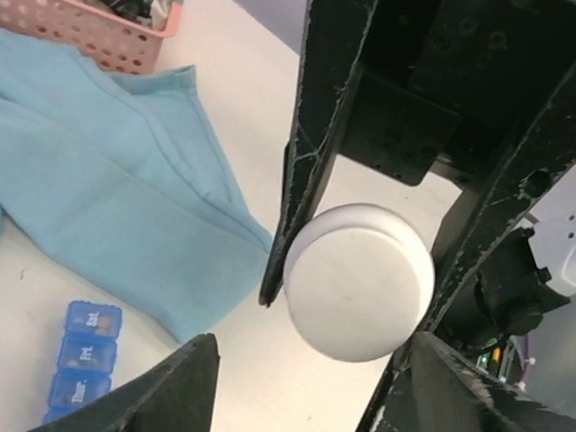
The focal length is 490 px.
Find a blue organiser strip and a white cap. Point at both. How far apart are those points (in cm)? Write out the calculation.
Blue organiser strip: pixel (88, 352), depth ≈ 36.0 cm
White cap: pixel (358, 265), depth ≈ 14.2 cm
Offset across the image ≈ 19.2 cm
Depth offset = 36.0 - 14.2 = 21.8 cm
Straight-line distance = √(offset across the image² + depth offset²) = √(19.2² + 21.8²) = 29.0 cm
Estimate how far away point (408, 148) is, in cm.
19.3
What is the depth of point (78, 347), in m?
0.36
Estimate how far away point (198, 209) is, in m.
0.47
